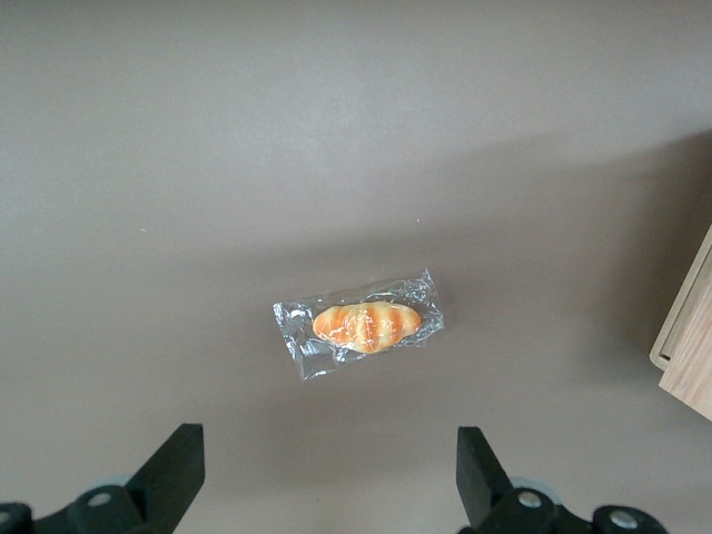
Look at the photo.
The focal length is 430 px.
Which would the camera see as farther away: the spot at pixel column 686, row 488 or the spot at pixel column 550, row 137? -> Comparing the spot at pixel column 686, row 488 with the spot at pixel column 550, row 137, the object at greater depth is the spot at pixel column 686, row 488.
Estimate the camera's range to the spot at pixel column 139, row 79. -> The distance from the camera to the spot at pixel column 139, row 79 is 48.5 cm.
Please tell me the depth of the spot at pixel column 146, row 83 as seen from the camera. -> The camera sees the spot at pixel column 146, row 83 at a depth of 48.6 cm.
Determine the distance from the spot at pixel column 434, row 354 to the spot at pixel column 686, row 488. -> The segment joining the spot at pixel column 434, row 354 and the spot at pixel column 686, row 488 has a length of 43.5 cm.
